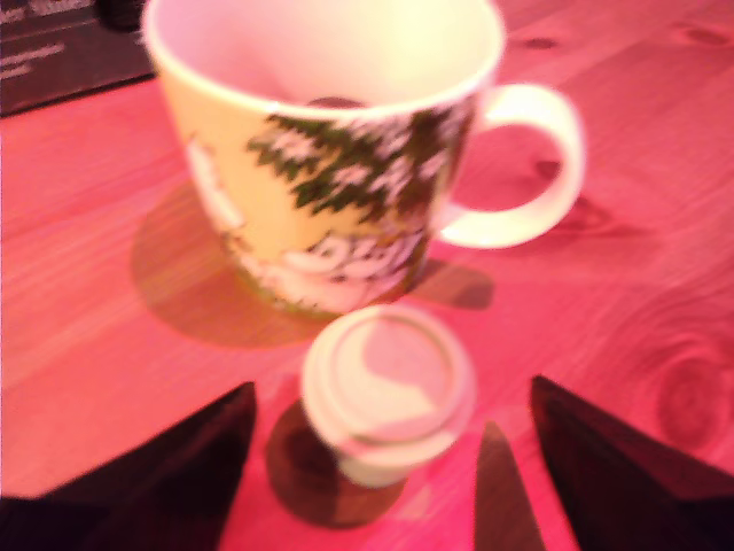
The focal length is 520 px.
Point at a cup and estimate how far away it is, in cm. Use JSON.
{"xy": [325, 200], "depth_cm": 11.6}
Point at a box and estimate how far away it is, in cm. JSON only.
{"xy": [64, 48], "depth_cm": 20.3}
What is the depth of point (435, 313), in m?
0.168
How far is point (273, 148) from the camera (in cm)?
10.5
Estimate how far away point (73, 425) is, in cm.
13.7
